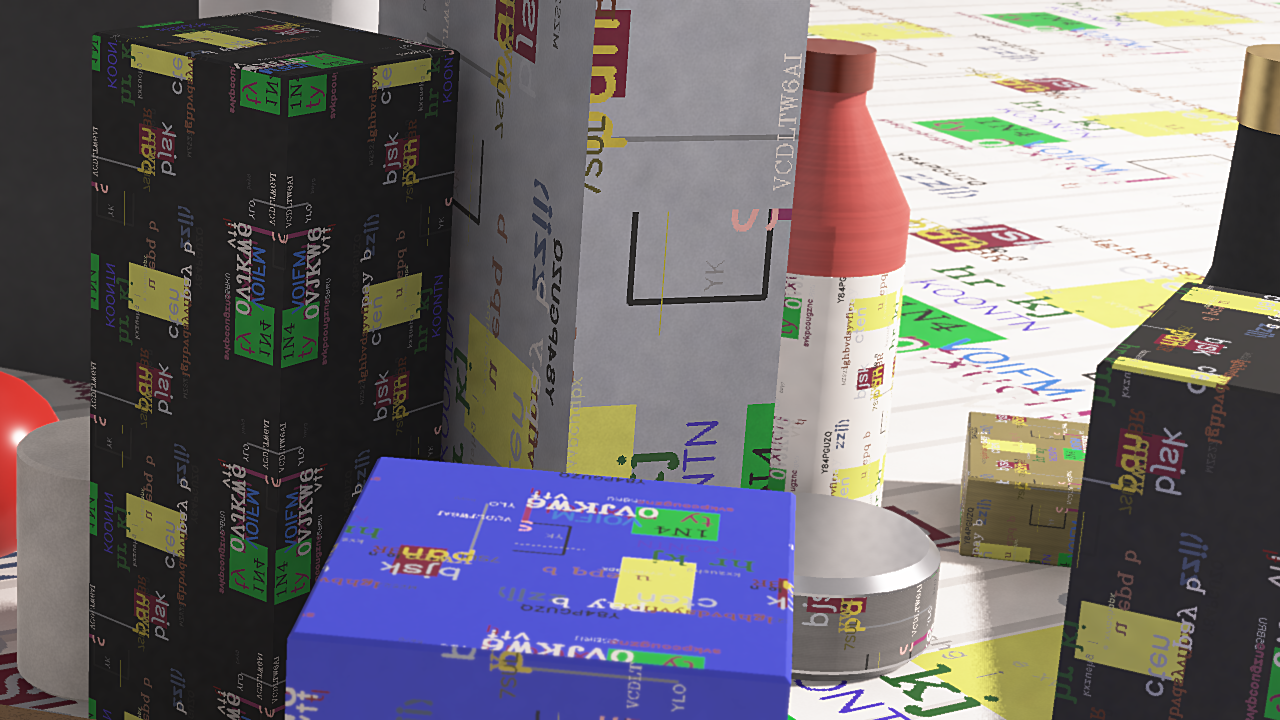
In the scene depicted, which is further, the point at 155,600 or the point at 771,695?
the point at 155,600

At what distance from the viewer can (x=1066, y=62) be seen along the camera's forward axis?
75.67 inches

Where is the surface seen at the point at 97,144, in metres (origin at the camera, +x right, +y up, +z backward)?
(-0.142, 0.057, -0.673)

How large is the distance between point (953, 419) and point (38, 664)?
0.446 meters

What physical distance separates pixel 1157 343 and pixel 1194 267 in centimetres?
90.3

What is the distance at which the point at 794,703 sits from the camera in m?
0.791

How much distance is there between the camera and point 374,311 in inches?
26.48

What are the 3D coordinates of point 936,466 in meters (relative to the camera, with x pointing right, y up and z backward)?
(0.117, -0.042, -1.015)

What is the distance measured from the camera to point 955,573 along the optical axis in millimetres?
905

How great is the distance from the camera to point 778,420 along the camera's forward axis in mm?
880

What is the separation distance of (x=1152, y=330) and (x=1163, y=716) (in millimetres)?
71

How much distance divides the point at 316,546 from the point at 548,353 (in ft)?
0.297

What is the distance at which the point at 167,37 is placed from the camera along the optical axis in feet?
2.181

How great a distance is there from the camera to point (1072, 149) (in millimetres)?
1619

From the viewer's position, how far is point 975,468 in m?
0.923

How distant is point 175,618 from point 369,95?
6.05 inches

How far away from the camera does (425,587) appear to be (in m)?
0.372

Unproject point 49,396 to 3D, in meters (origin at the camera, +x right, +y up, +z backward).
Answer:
(-0.235, -0.015, -1.022)

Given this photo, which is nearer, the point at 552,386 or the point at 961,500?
the point at 552,386

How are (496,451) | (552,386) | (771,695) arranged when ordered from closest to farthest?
(771,695) → (552,386) → (496,451)

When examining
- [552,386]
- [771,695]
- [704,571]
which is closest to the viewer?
[771,695]

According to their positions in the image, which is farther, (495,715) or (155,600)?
(155,600)

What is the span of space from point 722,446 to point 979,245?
2.447 feet
